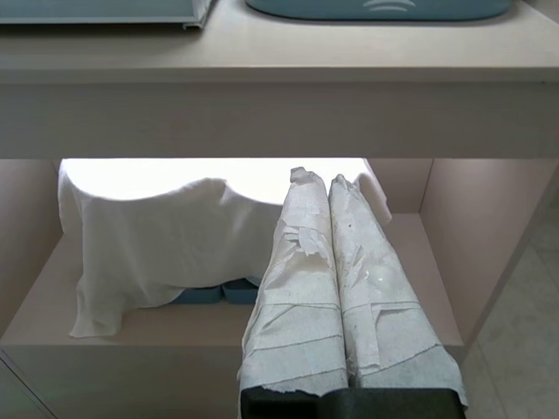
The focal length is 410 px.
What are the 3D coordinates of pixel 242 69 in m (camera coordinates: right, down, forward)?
(-0.034, -0.128, 0.378)

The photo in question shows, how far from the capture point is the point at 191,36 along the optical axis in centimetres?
43.5

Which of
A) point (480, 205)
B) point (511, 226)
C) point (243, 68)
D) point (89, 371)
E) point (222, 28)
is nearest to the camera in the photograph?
point (243, 68)

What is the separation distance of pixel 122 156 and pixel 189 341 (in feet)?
1.29

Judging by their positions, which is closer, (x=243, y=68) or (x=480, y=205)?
(x=243, y=68)

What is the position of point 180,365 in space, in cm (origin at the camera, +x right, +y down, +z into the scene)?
(-18.2, 29.0, 75.6)

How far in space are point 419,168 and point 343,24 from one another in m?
0.49

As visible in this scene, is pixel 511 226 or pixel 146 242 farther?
pixel 146 242

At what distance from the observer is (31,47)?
16.41 inches

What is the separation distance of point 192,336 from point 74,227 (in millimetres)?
295

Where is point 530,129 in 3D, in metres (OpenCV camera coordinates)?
(0.263, -0.084, 0.419)

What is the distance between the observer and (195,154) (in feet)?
1.47

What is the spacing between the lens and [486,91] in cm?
39.0

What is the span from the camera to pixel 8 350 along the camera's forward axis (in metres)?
0.74

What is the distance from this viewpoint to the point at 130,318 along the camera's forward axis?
75.0cm

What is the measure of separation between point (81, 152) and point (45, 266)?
1.693 feet

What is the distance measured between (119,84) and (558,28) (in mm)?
472

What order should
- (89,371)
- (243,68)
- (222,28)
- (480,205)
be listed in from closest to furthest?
(243,68), (222,28), (480,205), (89,371)

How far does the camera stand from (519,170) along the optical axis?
0.53m

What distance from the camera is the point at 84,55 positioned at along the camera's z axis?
401mm

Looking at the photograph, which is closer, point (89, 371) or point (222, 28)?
point (222, 28)

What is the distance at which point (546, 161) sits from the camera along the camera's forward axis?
18.47 inches

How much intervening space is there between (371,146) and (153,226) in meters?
0.38
